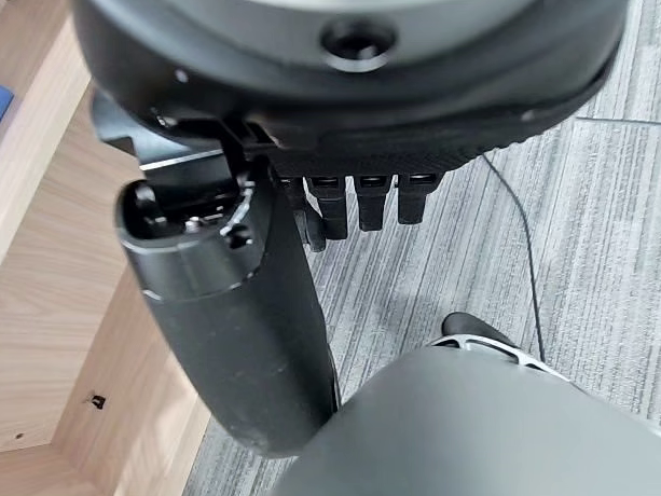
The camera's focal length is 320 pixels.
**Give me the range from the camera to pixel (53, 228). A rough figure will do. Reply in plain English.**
Along the camera's viewing axis, pixel (53, 228) is 48 cm out.

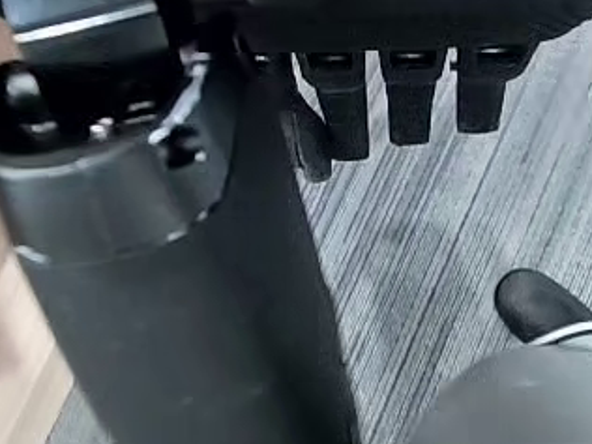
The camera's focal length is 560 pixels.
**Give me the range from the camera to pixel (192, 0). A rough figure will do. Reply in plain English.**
Along the camera's viewing axis, pixel (192, 0) is 6 cm out.

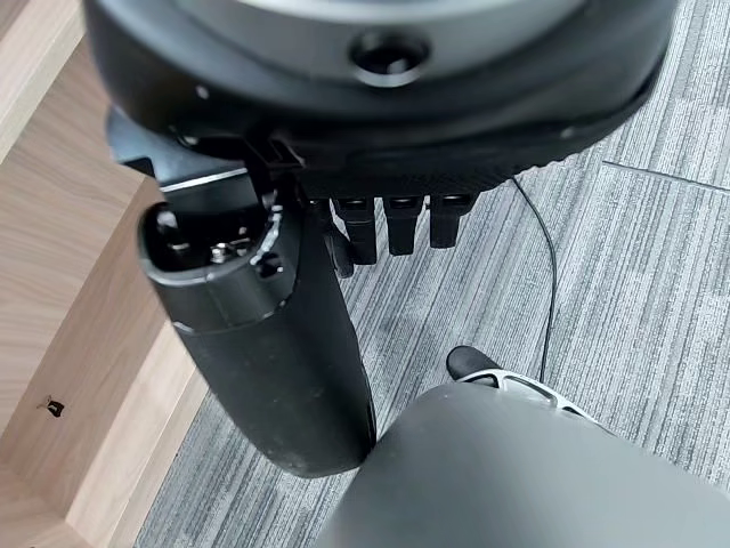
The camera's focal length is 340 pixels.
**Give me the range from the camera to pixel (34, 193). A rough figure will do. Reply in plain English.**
Along the camera's viewing axis, pixel (34, 193) is 43 cm out.

